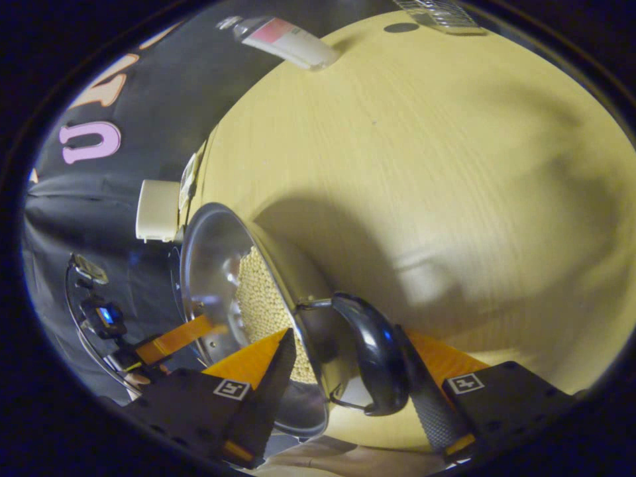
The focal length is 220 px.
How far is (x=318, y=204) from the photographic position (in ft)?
0.65

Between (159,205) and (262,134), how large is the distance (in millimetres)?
555

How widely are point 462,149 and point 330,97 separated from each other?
0.547ft

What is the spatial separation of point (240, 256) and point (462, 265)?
0.772 ft

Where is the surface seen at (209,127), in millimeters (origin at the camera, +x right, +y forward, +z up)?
(-315, 466, 352)

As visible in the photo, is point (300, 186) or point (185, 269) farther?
point (185, 269)

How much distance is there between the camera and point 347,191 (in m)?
0.18

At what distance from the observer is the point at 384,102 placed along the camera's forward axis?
0.500 feet

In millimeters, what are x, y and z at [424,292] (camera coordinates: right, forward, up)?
(74, 130, -43)

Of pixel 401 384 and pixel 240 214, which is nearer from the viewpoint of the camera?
pixel 401 384

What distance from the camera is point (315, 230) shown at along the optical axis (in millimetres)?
200

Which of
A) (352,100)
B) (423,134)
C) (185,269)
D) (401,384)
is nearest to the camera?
(401,384)

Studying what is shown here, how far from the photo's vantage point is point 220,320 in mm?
276

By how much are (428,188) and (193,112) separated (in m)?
0.57

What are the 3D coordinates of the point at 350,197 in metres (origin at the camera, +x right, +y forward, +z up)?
(0.027, 0.175, 0.039)

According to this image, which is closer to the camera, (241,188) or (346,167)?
(346,167)

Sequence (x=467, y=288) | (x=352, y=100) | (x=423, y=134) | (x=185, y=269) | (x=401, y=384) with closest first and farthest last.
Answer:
(x=401, y=384) → (x=467, y=288) → (x=423, y=134) → (x=352, y=100) → (x=185, y=269)

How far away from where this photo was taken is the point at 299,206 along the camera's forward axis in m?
0.22

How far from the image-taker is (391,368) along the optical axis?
81 mm

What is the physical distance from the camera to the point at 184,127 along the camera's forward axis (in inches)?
16.70

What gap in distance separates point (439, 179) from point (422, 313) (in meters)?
0.11

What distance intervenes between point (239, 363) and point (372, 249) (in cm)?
12.8

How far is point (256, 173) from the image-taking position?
11.02 inches
